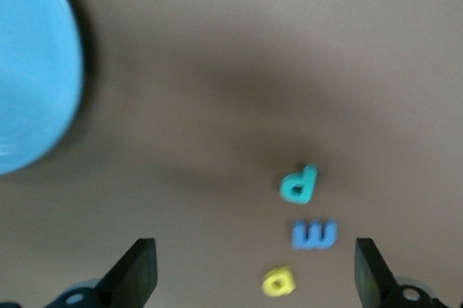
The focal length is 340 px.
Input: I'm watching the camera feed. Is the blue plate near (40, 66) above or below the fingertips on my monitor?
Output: Above.
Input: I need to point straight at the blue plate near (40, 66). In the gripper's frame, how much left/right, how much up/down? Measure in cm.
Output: Left by 15.7 cm, up by 9.2 cm.
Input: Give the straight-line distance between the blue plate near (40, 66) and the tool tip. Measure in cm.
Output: 19.9 cm.
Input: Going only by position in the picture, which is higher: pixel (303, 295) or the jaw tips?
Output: The jaw tips.
